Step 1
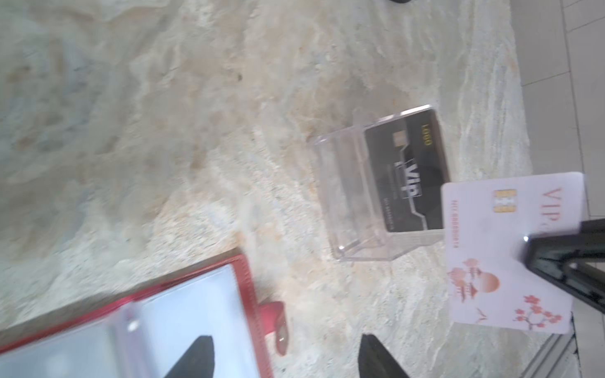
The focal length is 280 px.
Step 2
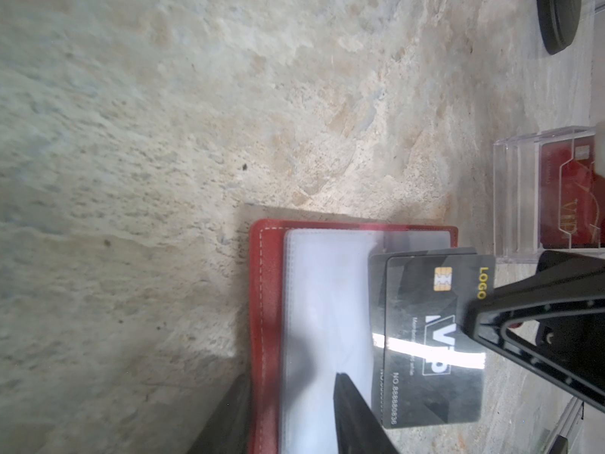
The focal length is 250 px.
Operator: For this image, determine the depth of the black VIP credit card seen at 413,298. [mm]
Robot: approximately 126 mm
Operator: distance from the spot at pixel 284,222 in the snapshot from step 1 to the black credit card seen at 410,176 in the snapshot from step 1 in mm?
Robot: approximately 108 mm
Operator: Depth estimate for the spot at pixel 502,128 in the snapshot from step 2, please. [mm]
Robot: approximately 246 mm
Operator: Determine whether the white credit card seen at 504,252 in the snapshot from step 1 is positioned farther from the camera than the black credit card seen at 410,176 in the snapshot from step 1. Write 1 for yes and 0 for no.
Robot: 0
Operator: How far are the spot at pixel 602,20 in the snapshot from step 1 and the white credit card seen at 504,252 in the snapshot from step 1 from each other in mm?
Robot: approximately 530 mm
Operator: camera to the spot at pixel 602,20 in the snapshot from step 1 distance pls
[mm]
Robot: approximately 459 mm
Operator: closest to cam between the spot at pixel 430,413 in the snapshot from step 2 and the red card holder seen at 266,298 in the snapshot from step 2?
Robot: the red card holder seen at 266,298 in the snapshot from step 2
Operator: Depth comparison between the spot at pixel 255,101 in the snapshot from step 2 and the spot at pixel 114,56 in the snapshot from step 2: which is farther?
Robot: the spot at pixel 255,101 in the snapshot from step 2
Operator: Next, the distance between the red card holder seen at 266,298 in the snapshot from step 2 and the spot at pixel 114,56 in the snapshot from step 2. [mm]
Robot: approximately 83 mm
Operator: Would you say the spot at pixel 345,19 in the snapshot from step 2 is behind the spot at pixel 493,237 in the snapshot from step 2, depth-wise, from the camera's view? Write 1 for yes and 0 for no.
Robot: 0
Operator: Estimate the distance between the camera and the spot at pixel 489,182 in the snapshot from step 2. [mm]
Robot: approximately 230 mm
